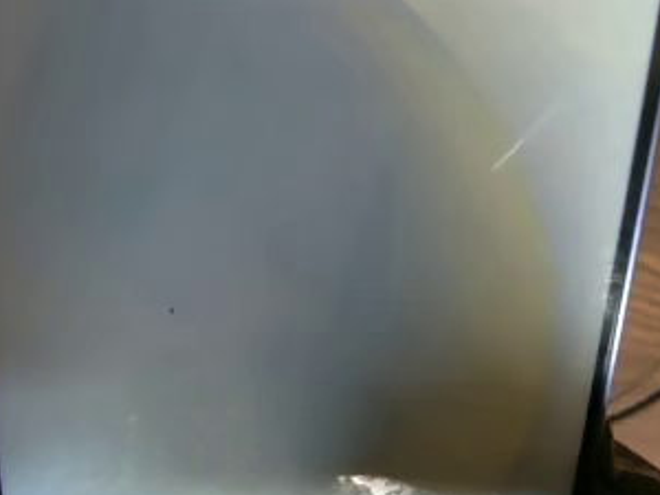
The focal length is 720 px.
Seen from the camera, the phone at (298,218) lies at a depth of 7 centimeters.
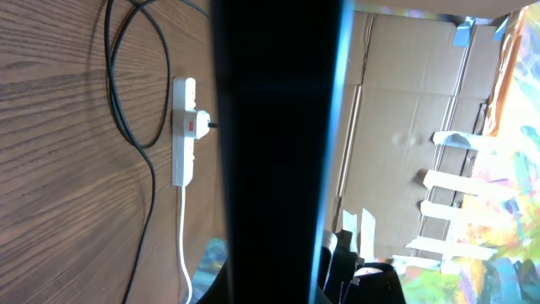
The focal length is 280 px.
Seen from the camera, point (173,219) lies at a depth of 56 centimeters.
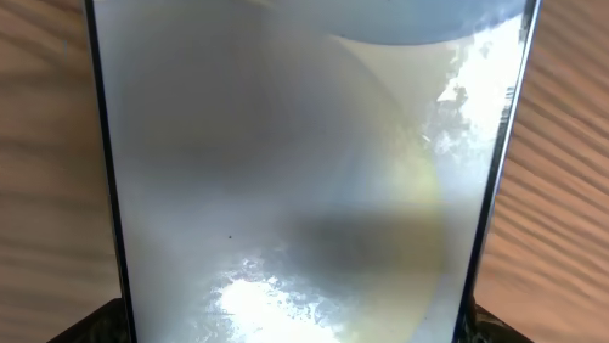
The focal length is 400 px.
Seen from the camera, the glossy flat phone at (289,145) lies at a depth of 7 centimeters.
